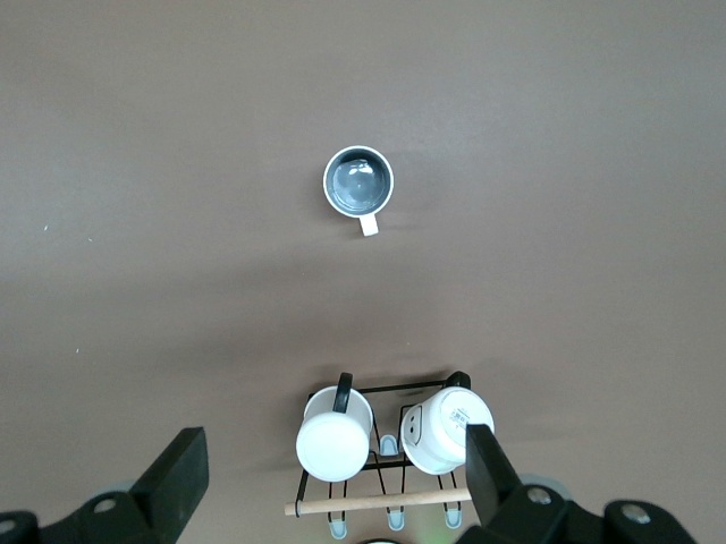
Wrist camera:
Tell the distance of the fingers tips to the mug rack at pixel (329,504). Use cm. Round it. -> ~44 cm
